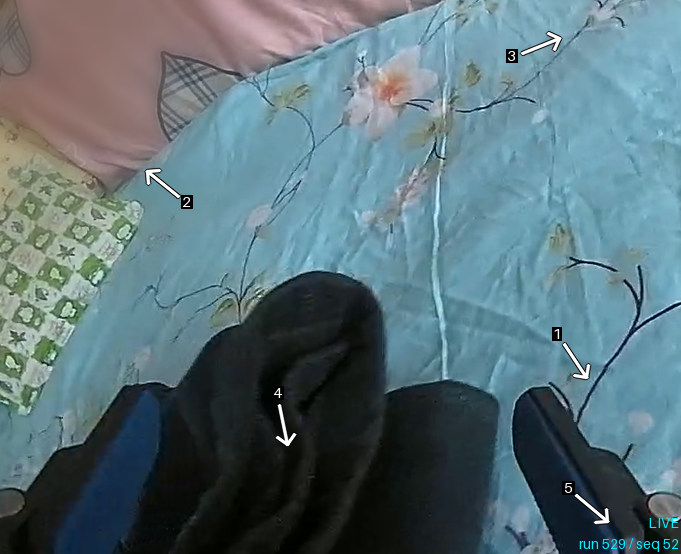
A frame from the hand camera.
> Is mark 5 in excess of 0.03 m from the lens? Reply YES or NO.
YES
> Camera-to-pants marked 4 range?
roughly 0.152 m
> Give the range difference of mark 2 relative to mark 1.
roughly 0.561 m
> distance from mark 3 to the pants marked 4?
roughly 0.333 m
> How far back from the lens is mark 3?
roughly 0.342 m
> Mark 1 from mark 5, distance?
roughly 0.126 m
